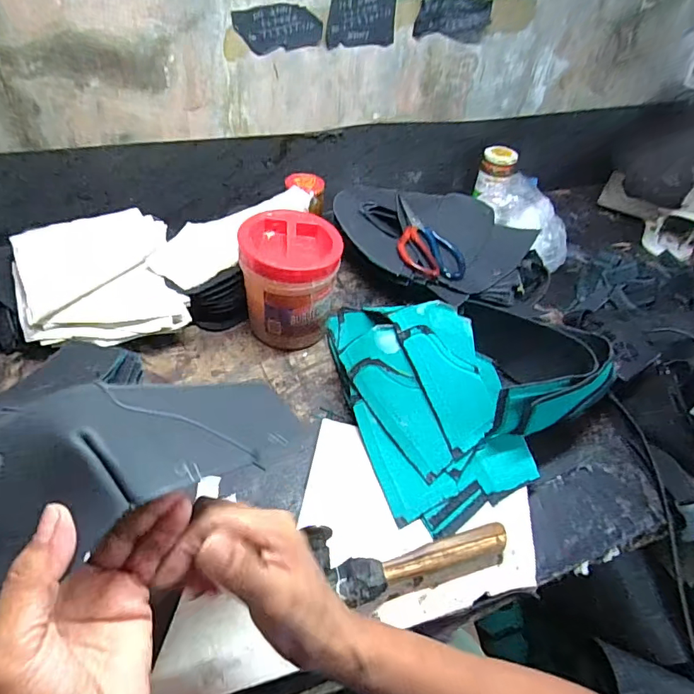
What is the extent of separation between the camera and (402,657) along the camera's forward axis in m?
0.28

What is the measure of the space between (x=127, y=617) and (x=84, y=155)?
62.8 centimetres

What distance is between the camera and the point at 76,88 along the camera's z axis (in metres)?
0.58

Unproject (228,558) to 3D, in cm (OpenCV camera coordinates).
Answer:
(-5.7, 10.1, 22.0)

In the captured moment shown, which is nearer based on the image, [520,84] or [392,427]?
[392,427]

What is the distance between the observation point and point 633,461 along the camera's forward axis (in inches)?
20.83

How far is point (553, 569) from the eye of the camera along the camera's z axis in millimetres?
444

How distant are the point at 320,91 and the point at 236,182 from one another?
0.19 m

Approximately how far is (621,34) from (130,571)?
3.411 ft

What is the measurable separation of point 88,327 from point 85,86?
31.4 cm

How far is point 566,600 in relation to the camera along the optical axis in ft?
2.44

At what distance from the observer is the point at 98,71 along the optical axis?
1.905 ft

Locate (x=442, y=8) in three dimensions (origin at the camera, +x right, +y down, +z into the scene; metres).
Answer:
(0.139, -0.493, 0.668)

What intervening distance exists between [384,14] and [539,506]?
2.218 ft

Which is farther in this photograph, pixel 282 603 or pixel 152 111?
pixel 152 111

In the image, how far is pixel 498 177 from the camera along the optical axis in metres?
0.83

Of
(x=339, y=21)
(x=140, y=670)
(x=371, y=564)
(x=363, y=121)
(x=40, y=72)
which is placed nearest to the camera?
(x=140, y=670)

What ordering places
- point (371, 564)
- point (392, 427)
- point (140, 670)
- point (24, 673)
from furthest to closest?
point (392, 427), point (371, 564), point (140, 670), point (24, 673)

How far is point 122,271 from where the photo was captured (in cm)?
59.6

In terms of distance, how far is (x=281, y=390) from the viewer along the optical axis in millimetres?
560

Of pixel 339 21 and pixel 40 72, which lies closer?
pixel 40 72

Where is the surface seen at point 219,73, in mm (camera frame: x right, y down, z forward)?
(-176, -378, 633)

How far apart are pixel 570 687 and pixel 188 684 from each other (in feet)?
0.88
